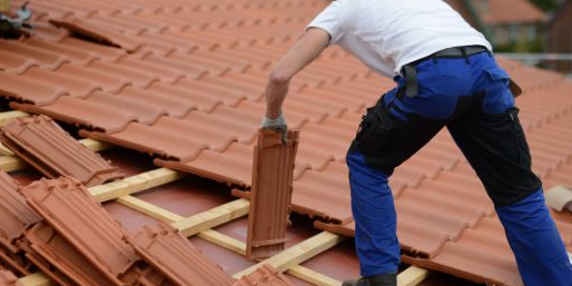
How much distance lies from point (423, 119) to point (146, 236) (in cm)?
100

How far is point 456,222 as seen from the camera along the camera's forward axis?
12.0 feet

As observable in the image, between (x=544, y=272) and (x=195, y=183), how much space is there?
1.58 metres

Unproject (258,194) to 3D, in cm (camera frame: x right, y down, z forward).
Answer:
(-10, 19, 309)

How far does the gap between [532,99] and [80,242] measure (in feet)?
18.1

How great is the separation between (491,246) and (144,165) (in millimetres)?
1561

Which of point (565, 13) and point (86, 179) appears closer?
point (86, 179)

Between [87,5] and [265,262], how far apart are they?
12.7 feet

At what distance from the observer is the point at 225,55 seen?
5.88m

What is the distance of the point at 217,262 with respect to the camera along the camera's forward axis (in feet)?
9.87

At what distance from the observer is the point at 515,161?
9.47 ft

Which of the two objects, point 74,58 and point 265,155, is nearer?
point 265,155

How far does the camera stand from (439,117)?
2.81 metres

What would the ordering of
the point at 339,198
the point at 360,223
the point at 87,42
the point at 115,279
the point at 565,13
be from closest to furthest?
the point at 115,279, the point at 360,223, the point at 339,198, the point at 87,42, the point at 565,13

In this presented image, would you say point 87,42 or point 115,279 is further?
point 87,42

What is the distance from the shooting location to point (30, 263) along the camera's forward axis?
266 cm

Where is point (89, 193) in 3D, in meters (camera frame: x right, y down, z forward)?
(-0.69, 0.17, 2.89)

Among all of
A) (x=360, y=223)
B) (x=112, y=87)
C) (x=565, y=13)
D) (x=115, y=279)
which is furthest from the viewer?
(x=565, y=13)

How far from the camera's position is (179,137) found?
3.94 metres

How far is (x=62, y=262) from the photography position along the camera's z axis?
2619mm

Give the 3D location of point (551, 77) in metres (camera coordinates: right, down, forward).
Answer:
(2.74, -0.68, 8.79)

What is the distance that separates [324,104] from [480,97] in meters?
2.52

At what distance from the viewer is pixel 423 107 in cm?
280
